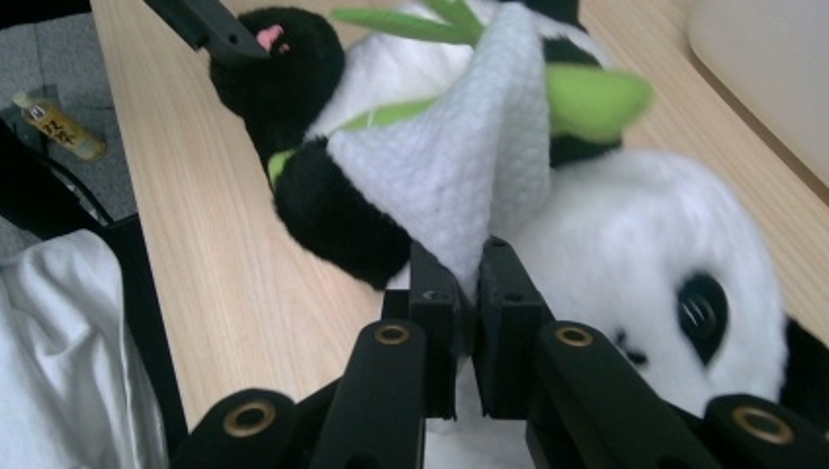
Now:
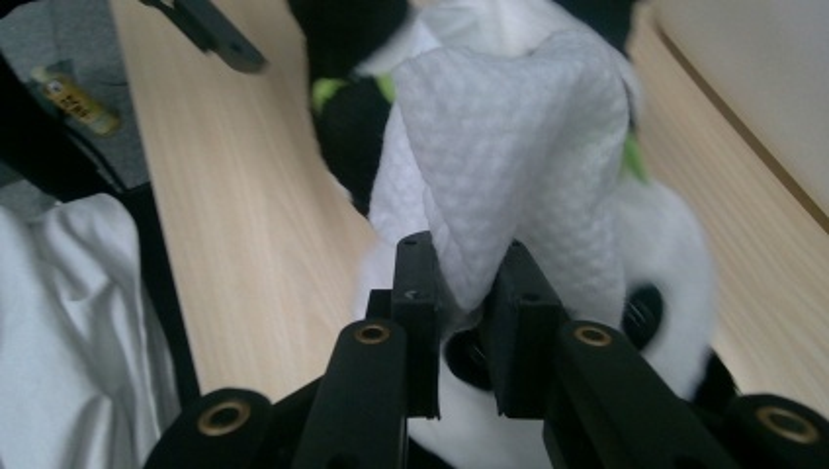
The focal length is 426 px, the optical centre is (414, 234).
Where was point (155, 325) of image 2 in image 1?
[142, 378]
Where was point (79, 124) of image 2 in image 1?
[62, 149]
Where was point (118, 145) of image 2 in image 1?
[103, 171]
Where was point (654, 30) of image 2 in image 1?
[678, 48]
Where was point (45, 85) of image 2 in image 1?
[28, 110]
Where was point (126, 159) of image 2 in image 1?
[111, 185]
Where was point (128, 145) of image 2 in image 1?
[114, 170]
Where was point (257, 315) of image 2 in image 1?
[260, 373]
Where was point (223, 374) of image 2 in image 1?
hidden
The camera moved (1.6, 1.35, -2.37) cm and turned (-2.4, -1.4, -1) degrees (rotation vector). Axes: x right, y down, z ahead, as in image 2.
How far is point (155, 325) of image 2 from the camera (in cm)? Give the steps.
In image 1: (142, 378)
Lens distortion: small
With the camera's turn undone = (142, 378) rotated by (2.4, 1.4, 1) degrees = (158, 352)
Shift in y = 352 - 325 = 27 px
Pixels from centre = 352 - 234 = 118 px
Depth = (focal length × move down - pixels from centre × move ahead) / shift = (426 × 1.35 - 118 × (-2.37)) / 27 = (575.1 - (-279.66)) / 27 = 854.76 / 27 = 31.7 cm
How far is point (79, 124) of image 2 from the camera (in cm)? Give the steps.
In image 1: (62, 149)
Lens distortion: small
With the camera's turn undone = (62, 149) rotated by (2.4, 1.4, 1) degrees = (78, 126)
Shift in y = 126 - 124 = 2 px, too small to triangulate
Depth ≈ 112.8 cm
